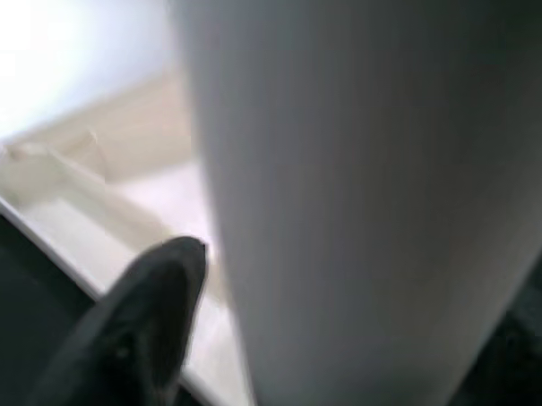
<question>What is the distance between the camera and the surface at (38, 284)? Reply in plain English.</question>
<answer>Judging by eye, the surface at (38, 284) is 23.7 centimetres from the camera.</answer>
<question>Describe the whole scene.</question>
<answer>A large, smooth grey surface fills much of the blurry close-up view, with black gripper parts at the lower edges. To the left is a pale, tray-like structure with raised edges, with a bright area above it and a dark area below.</answer>
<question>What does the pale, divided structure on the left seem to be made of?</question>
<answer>It looks like light wood or cardboard, though the blur makes it hard to be sure.</answer>
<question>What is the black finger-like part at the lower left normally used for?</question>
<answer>It looks like part of a gripper, which is normally used for grasping and holding things.</answer>
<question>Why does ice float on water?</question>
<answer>Ice floats because it is less dense than liquid water.</answer>
